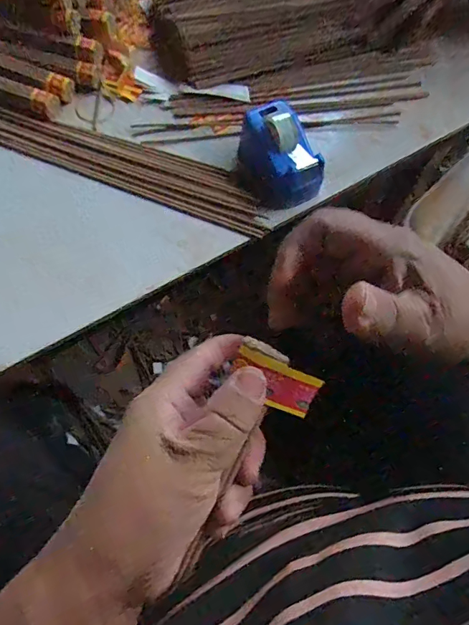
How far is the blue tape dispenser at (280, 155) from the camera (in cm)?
45.9
